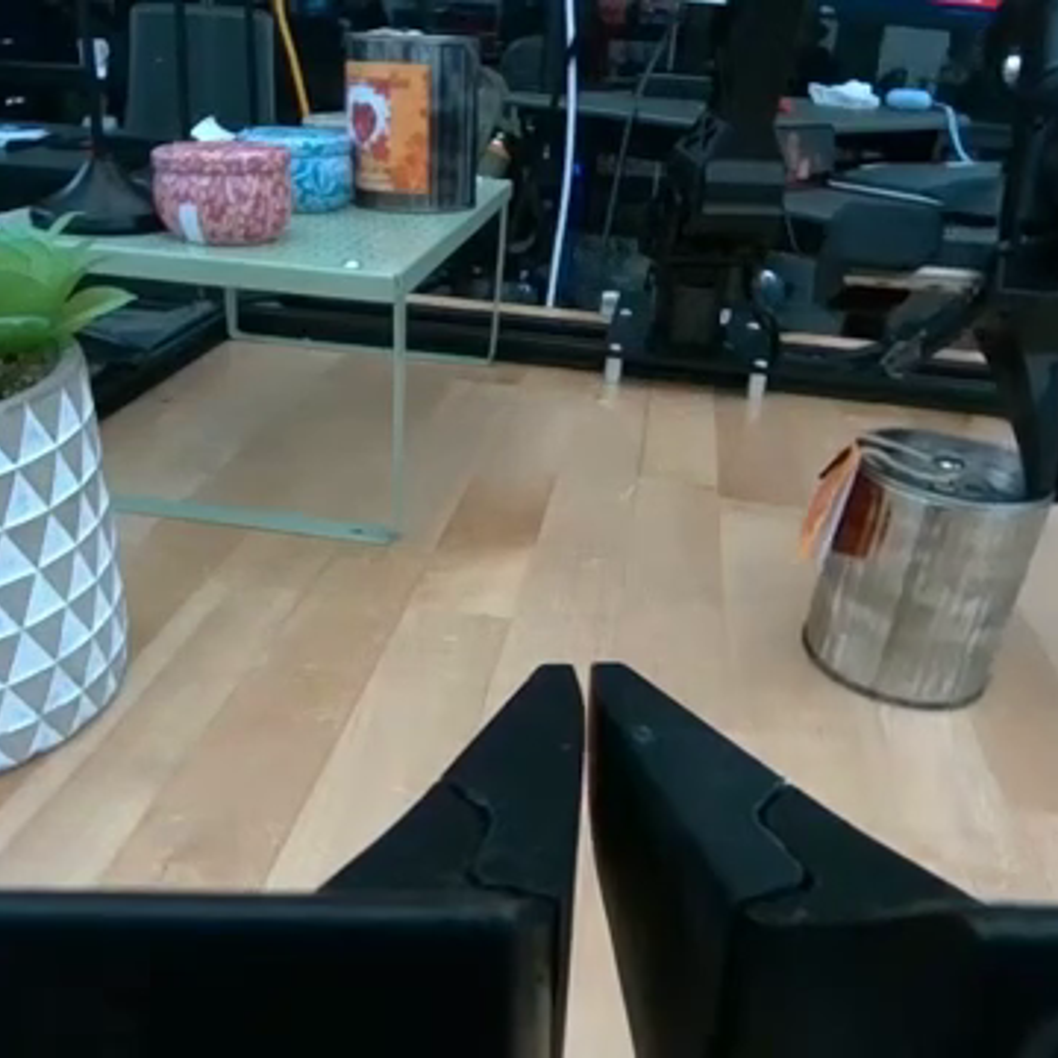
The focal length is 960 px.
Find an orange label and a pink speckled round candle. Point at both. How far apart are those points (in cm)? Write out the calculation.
Orange label: pixel (392, 86), depth ≈ 51.4 cm
Pink speckled round candle: pixel (221, 180), depth ≈ 41.5 cm
Offset across the image ≈ 11.0 cm
Depth offset = 51.4 - 41.5 = 9.9 cm
Distance = √(offset across the image² + depth offset²) = √(11.0² + 9.9²) = 14.8 cm
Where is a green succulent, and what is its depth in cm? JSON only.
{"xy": [4, 274], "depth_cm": 27.4}
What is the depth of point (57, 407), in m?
0.29
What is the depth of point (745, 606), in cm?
43.2
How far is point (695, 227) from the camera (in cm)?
64.7
